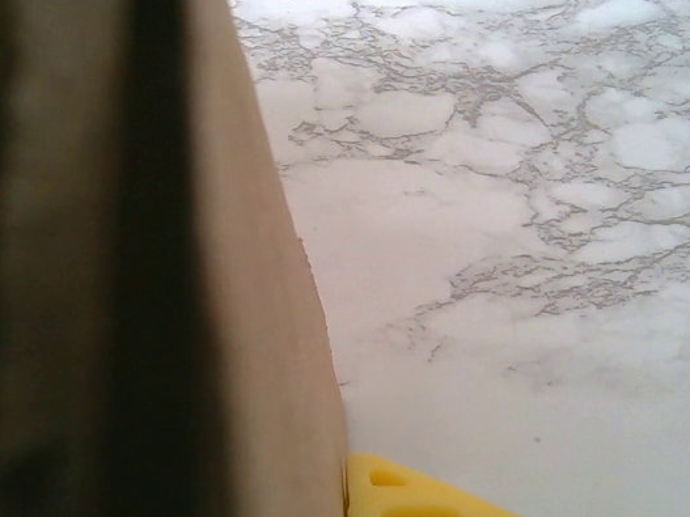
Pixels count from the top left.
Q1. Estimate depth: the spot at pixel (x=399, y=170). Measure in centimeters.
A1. approximately 20.0 cm

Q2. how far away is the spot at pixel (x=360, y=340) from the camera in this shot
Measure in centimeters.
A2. approximately 17.2 cm

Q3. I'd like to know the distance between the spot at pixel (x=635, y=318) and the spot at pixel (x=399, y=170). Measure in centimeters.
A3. approximately 9.6 cm

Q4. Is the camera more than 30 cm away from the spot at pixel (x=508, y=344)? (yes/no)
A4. no

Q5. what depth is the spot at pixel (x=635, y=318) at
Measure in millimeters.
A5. approximately 170 mm

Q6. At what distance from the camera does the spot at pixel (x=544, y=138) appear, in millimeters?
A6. approximately 203 mm

